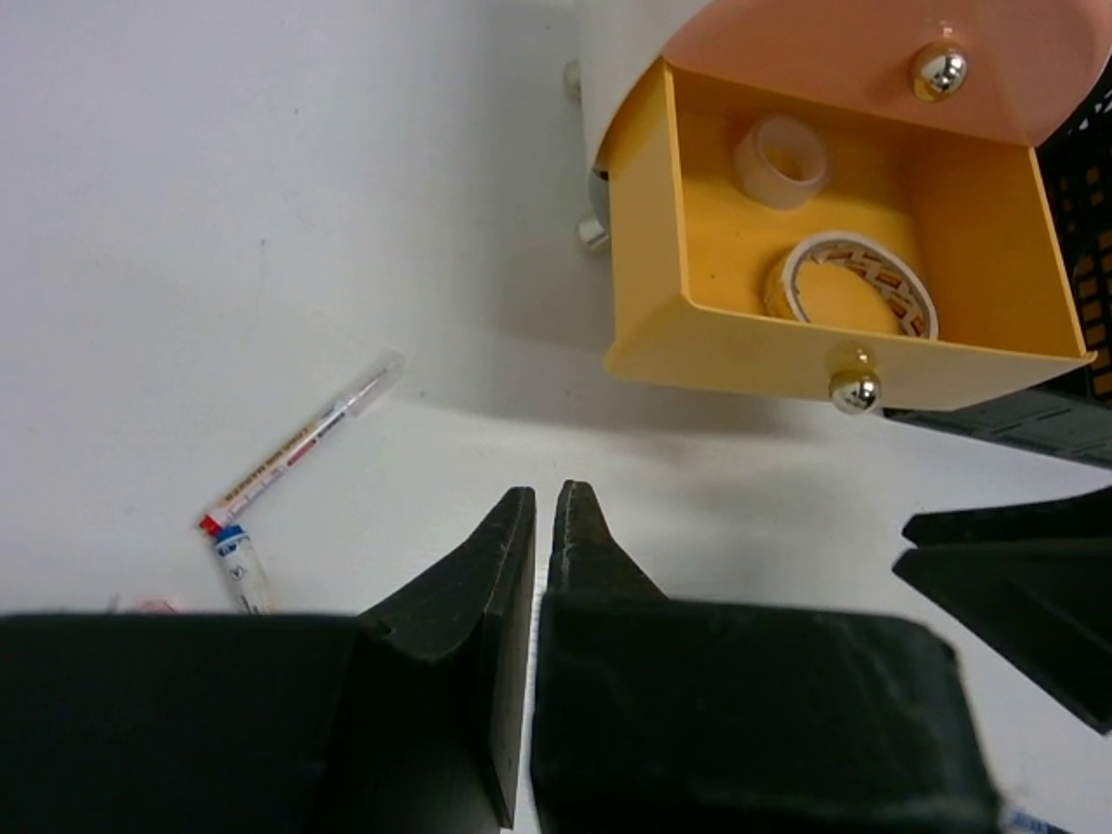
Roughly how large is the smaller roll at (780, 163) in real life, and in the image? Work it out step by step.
True size ≈ 5.0 cm
Endpoints: (751, 126), (808, 198)
Size in the image = √((808 - 751)² + (198 - 126)²) = 92 px
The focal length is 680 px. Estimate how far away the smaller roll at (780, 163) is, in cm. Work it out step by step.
Depth = focal length · true size / size in the image = 680 · 5.0 / 92 = 37.0 cm
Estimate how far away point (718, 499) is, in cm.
42.4
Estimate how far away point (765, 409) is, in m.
0.455
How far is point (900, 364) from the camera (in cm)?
30.3
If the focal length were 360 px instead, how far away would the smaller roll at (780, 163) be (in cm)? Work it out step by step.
Depth = focal length · true size / size in the image = 360 · 5.0 / 92 = 19.6 cm
